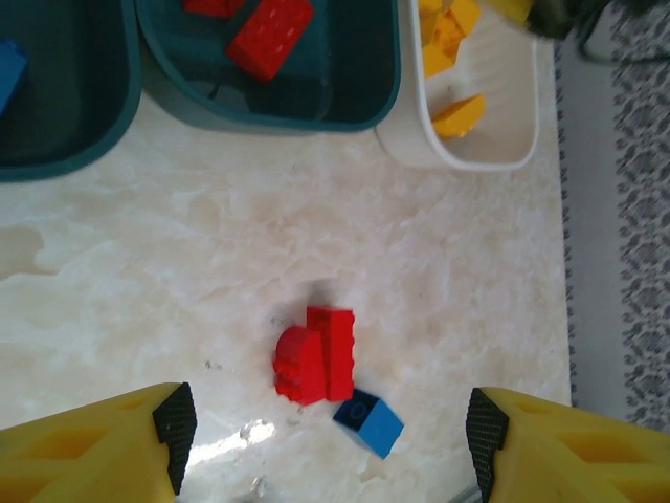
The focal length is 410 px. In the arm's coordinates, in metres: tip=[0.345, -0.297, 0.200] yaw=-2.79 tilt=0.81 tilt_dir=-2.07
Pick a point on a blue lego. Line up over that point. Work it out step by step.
Blue lego: pixel (363, 414)
Going straight down, the gripper lands at: (134, 323)
Error right in the picture ≈ 0.155 m
Error up in the picture ≈ -0.075 m
Picture right, in the arm's axes = (cos(yaw), sin(yaw)) = (cos(-2.79), sin(-2.79)) = (-0.939, -0.344)
Picture up, in the arm's axes = (-sin(yaw), cos(yaw)) = (0.344, -0.939)
Move = error right × picture right + error up × picture up = 0.155 × (-0.939, -0.344) + (-0.075) × (0.344, -0.939) = (-0.171, 0.017) m
Goal = tip + move = (0.345, -0.297) + (-0.171, 0.017) = (0.174, -0.280) m
Length of the move = √((-0.171)² + 0.017²) = 0.172 m
Lined up to begin with (within 0.02 m)? 0.172 ≥ 0.02, so no
